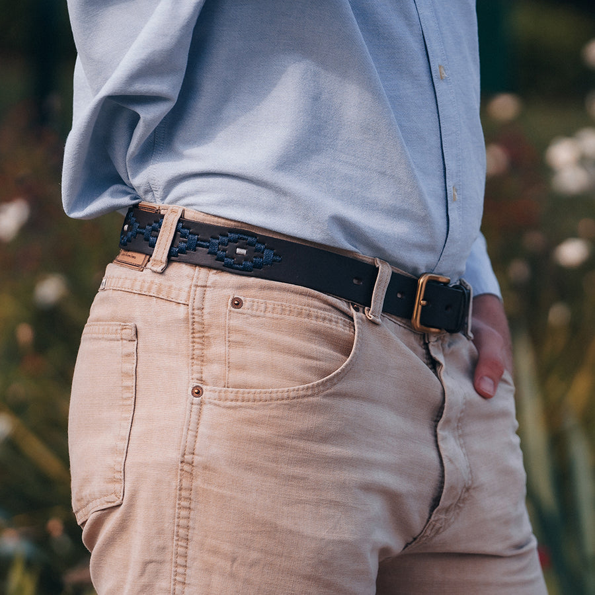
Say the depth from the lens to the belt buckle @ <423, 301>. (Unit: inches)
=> 35.8 in.
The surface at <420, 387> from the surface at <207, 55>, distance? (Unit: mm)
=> 331 mm.
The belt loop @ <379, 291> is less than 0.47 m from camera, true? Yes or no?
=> No.
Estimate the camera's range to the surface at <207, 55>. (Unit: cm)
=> 87.6 cm.
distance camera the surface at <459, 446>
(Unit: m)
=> 0.935 m.
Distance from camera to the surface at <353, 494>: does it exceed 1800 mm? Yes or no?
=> No.
